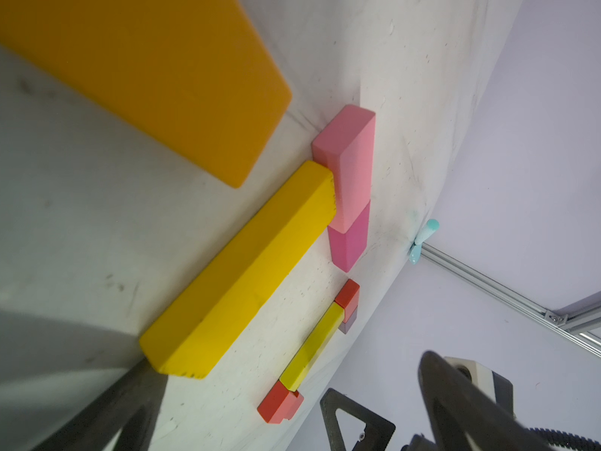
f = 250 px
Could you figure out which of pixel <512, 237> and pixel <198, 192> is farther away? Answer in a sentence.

Pixel <512, 237> is farther.

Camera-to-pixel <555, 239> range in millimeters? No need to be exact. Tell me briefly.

550 mm, roughly.

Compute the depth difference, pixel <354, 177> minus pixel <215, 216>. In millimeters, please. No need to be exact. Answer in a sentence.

I'd say 38 mm.

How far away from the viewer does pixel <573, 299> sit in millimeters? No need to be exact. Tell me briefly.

Approximately 634 mm.

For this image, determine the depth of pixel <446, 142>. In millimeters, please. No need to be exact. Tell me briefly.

Maybe 362 mm.

